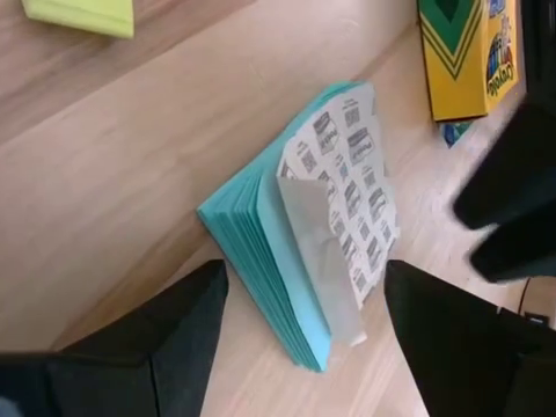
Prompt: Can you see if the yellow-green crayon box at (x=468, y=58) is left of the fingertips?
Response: No.

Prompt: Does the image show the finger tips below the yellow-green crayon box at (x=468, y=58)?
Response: Yes.

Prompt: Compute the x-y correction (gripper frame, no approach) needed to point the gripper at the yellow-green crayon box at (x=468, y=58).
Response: Go 3.5 in to the right and 2.4 in up.

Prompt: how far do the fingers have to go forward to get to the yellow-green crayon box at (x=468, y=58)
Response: Roughly 4.0 in ahead of the tips.

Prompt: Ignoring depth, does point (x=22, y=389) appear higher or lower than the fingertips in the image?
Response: Point (x=22, y=389) is lower in the image.

